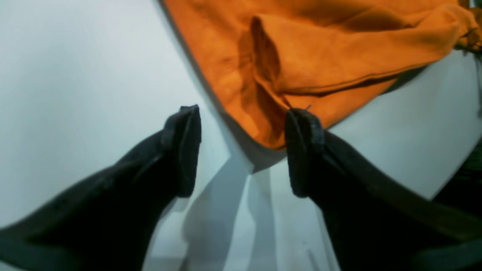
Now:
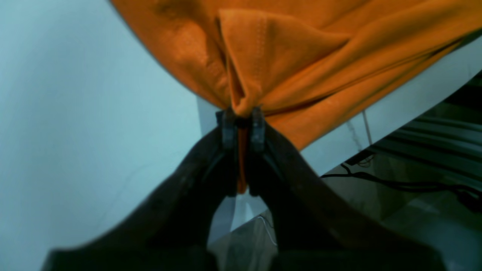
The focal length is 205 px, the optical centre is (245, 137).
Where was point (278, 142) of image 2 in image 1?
on the gripper
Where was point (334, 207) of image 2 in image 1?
on the gripper
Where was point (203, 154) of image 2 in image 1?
on the gripper
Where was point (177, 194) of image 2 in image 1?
on the gripper
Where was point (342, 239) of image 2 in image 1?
on the gripper
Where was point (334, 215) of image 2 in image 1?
on the gripper
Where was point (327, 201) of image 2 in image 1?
on the gripper
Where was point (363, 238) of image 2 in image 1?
on the gripper
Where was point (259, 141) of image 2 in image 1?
on the gripper
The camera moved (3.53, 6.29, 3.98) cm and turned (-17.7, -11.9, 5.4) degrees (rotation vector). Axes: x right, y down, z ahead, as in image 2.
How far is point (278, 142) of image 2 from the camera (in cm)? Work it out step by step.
Same point in image 1: it moves with the camera, so can't triangulate
Depth by eye ≈ 8.7 cm
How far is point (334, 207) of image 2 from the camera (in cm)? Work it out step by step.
Same point in image 1: it moves with the camera, so can't triangulate
Depth by eye ≈ 5.8 cm
